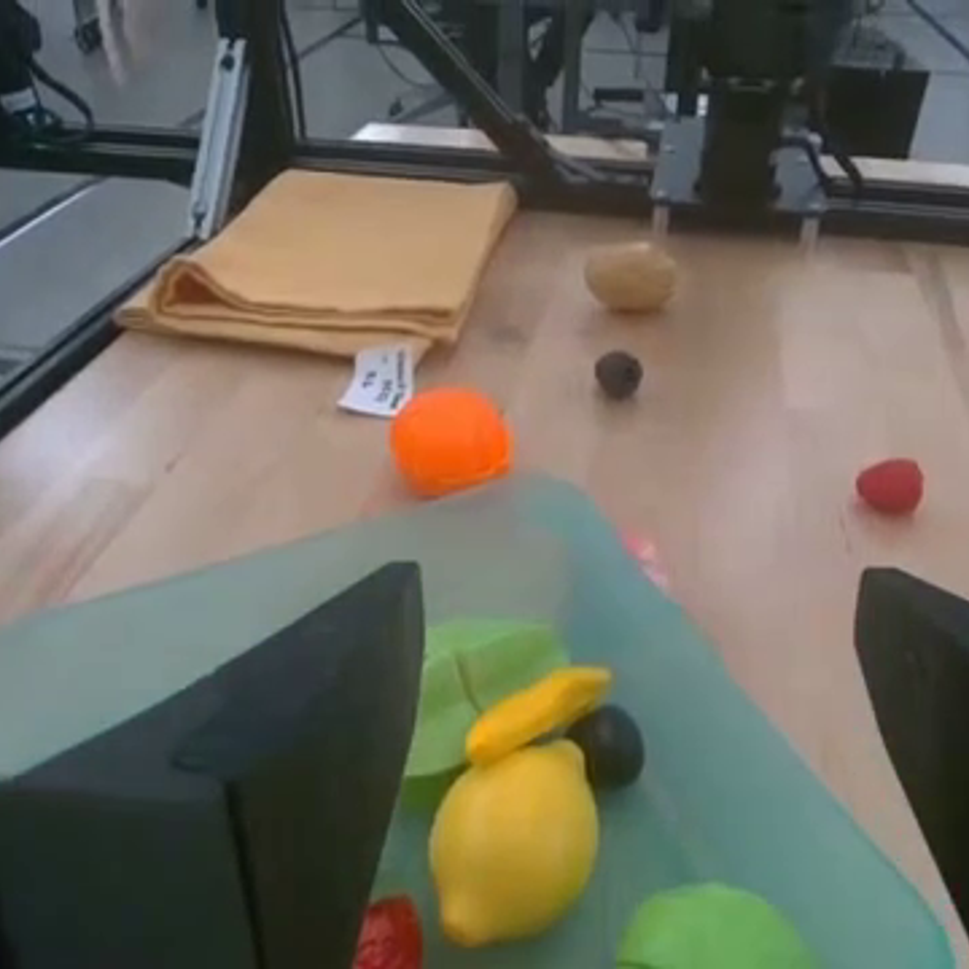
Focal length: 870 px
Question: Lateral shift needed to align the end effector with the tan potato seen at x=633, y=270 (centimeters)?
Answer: right: 3.8 cm

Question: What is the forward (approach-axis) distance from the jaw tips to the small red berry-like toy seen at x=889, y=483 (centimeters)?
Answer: 25.5 cm

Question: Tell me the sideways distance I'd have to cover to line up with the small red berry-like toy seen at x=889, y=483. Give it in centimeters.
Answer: right: 13.6 cm

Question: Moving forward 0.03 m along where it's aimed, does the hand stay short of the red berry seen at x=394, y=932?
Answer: yes

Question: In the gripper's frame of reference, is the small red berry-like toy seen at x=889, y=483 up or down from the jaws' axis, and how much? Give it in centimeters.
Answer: down: 7.9 cm

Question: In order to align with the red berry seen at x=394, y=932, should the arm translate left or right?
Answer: left

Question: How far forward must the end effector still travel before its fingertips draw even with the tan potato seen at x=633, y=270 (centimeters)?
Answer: 42.3 cm

